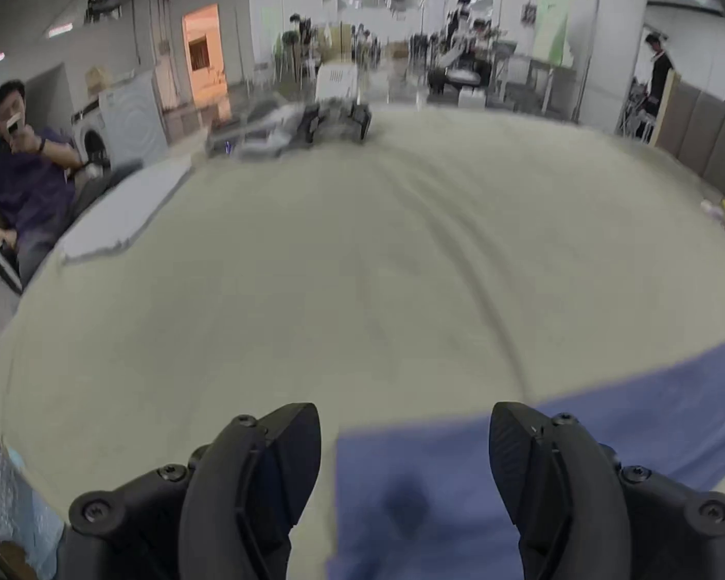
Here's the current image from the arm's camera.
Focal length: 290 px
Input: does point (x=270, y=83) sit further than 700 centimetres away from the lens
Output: No.
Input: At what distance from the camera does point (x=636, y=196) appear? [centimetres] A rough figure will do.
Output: 41 centimetres.
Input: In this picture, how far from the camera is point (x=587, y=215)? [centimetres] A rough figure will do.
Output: 36 centimetres.
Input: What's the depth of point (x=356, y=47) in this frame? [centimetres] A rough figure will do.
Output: 457 centimetres.
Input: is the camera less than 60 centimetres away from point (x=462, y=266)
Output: Yes.
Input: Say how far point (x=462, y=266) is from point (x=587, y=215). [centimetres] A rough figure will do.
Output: 27 centimetres.
